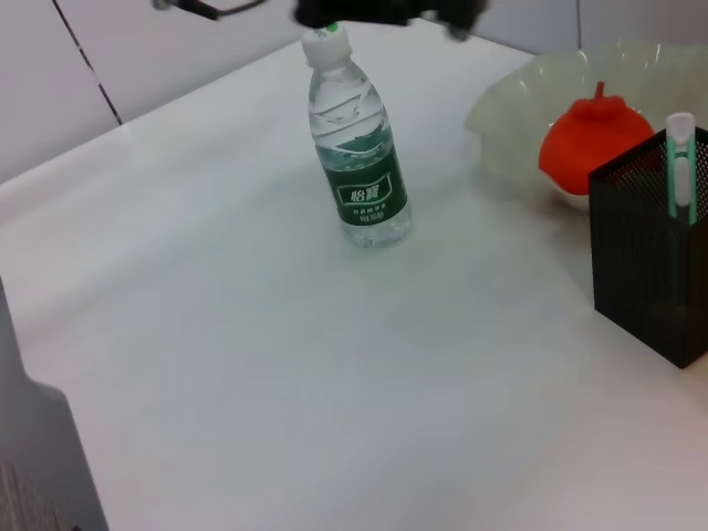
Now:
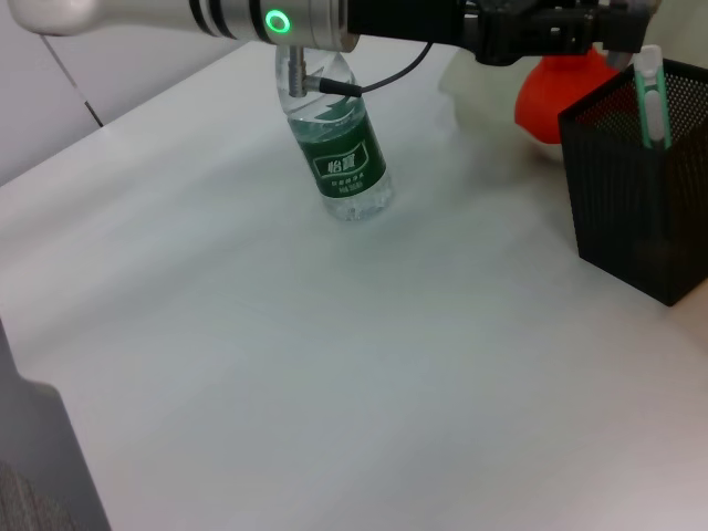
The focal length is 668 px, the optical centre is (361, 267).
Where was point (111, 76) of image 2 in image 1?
[137, 77]
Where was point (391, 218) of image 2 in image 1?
[408, 250]
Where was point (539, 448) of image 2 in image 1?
[544, 502]
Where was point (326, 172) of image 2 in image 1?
[349, 200]
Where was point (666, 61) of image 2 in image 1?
[698, 130]
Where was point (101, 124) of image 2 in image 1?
[120, 122]
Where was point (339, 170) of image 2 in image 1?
[361, 200]
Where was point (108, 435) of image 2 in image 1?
[114, 445]
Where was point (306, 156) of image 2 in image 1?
[331, 182]
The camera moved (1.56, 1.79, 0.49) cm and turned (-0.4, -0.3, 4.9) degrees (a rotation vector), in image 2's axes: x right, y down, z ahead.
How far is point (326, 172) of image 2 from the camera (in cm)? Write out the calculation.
In image 1: (349, 200)
Lens distortion: small
Without the rotation = (349, 200) rotated by (0.4, 0.3, -4.9) degrees = (347, 196)
Disparity in y = 196 - 172 = 24 px
Pixels from centre = 196 - 267 = -71 px
Depth = (focal length * move down - pixels from centre * move ahead) / disparity = (668 * 1.79 - (-71) * 0.49) / 24 = (1195.72 - (-34.79)) / 24 = 1230.51 / 24 = 51.3 cm
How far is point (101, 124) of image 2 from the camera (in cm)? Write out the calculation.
In image 1: (120, 122)
Lens distortion: small
Without the rotation = (120, 122) rotated by (0.4, 0.3, -4.9) degrees = (112, 138)
Disparity in y = 138 - 124 = 14 px
Pixels from centre = 138 - 267 = -129 px
Depth = (focal length * move down - pixels from centre * move ahead) / disparity = (668 * 1.79 - (-129) * 0.49) / 14 = (1195.72 - (-63.21)) / 14 = 1258.93 / 14 = 89.9 cm
